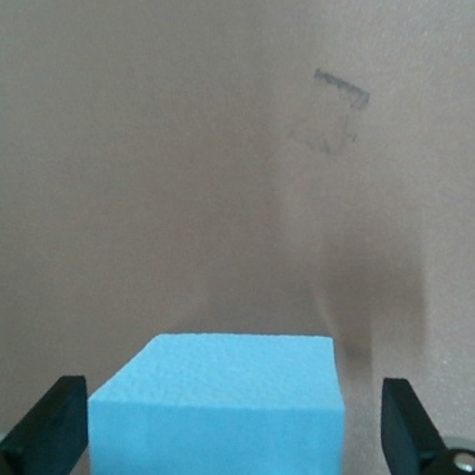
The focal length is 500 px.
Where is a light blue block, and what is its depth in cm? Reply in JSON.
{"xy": [217, 427], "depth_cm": 10.9}
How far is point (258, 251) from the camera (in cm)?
16.9
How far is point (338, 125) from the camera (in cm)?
16.6
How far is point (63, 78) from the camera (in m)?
0.17
